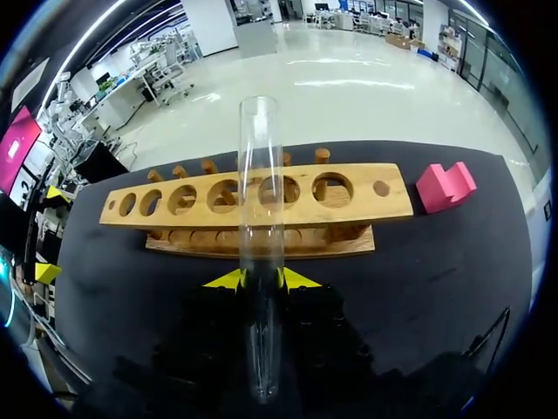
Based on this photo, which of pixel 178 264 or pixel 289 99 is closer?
pixel 178 264

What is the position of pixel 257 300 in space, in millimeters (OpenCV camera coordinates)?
(-5, 49, 83)

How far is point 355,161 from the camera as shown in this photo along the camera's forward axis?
19.7 centimetres

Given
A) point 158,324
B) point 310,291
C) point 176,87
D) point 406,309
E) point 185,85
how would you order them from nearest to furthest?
point 310,291 < point 406,309 < point 158,324 < point 176,87 < point 185,85

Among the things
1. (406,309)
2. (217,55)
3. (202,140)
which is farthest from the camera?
(217,55)

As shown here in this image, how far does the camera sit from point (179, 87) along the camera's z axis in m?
2.367

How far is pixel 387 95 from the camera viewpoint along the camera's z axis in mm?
1569

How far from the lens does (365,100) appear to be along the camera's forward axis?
1.546m

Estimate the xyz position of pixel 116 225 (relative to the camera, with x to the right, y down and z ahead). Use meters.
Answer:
(-0.125, 0.018, 0.113)

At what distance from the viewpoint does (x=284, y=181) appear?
0.335 feet

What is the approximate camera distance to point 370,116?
1419 millimetres

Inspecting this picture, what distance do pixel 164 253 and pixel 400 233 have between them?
0.833 feet

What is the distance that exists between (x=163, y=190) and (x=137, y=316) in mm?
168

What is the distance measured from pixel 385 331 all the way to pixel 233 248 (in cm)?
16.2

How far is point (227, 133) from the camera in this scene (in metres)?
1.553

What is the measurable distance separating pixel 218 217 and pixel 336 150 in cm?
17.4

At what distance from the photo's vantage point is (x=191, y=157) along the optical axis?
148.1 centimetres

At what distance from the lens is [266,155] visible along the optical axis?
87 millimetres

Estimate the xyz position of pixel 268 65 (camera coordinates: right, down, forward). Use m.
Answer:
(0.004, -2.149, 2.299)

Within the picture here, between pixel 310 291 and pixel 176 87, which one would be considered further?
pixel 176 87

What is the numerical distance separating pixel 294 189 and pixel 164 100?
10.394ft

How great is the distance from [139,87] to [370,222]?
13.765ft

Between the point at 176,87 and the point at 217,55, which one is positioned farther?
the point at 217,55
